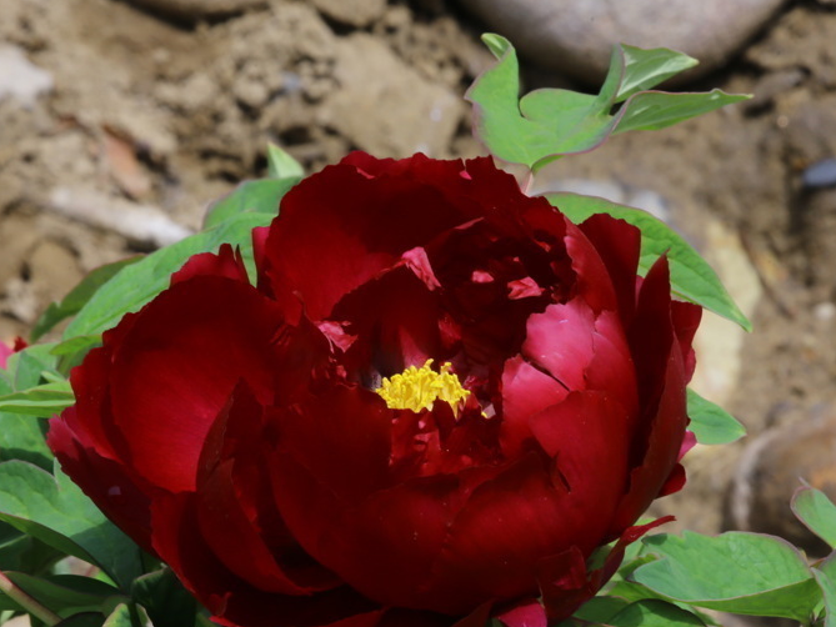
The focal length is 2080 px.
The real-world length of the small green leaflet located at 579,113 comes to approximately 72 mm.
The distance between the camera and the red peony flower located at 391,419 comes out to 461 mm.
